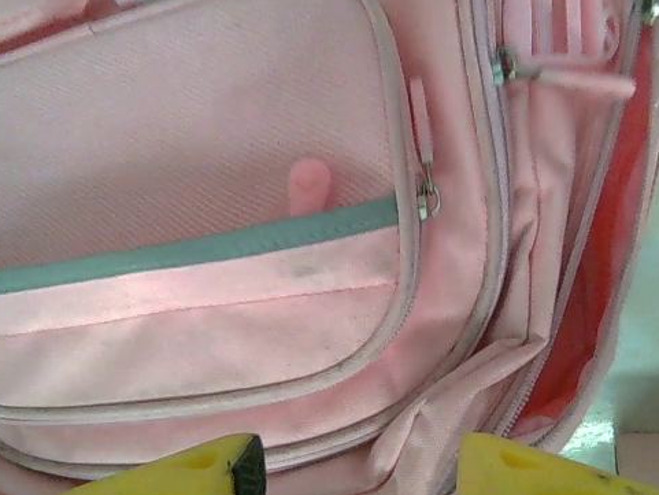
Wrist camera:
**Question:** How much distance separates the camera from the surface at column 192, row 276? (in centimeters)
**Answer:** It's 17.9 centimeters away.

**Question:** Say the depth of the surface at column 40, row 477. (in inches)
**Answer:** It's roughly 9.1 inches from the lens.

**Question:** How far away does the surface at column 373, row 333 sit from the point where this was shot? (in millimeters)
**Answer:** I'd estimate 172 millimeters.

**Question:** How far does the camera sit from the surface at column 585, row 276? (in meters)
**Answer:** It's about 0.169 meters away.

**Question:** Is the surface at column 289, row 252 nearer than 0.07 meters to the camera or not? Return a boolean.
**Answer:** false

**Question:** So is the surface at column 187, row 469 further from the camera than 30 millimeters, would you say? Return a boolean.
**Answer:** true

